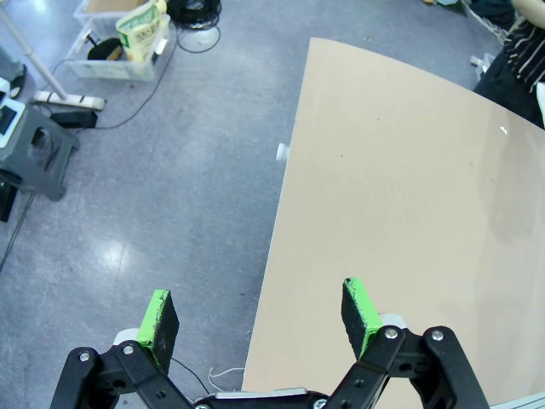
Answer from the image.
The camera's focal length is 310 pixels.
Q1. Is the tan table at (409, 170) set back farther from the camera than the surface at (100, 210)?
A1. Nope

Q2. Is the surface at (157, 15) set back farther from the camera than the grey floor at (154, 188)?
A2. Nope

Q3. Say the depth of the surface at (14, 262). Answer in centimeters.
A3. That's 124.5 cm.

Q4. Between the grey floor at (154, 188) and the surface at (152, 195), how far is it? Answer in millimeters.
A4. Looks like 35 mm.

